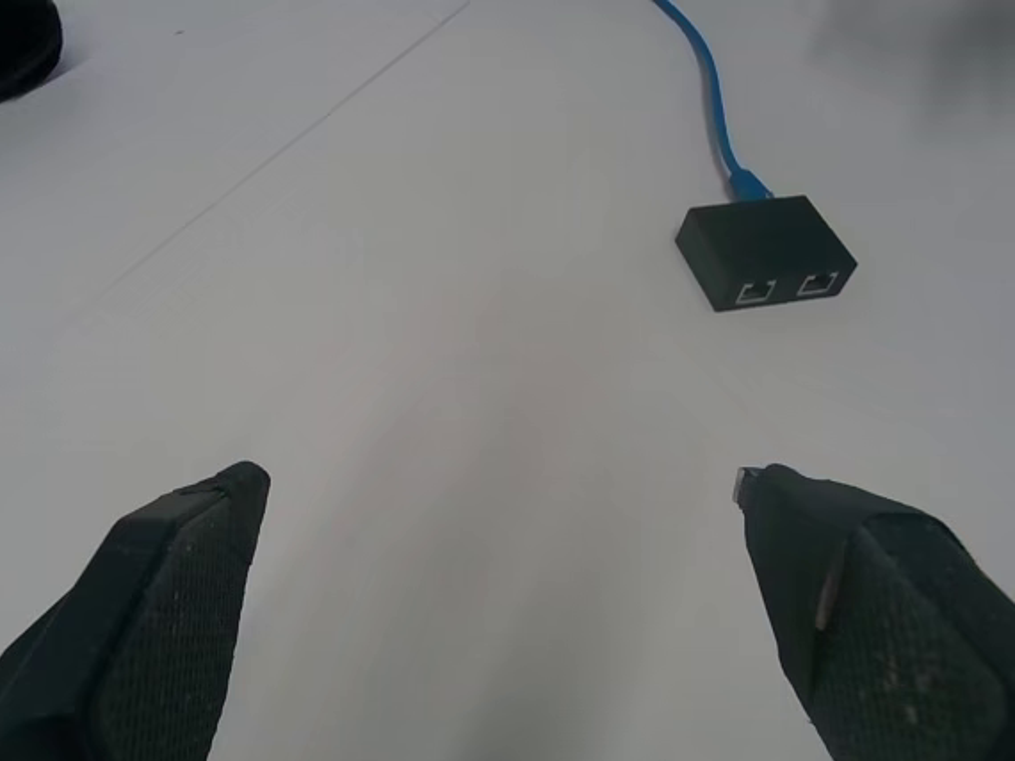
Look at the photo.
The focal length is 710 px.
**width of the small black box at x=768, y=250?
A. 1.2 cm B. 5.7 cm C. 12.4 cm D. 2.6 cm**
B

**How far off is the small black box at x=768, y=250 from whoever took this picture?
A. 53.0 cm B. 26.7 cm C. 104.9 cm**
B

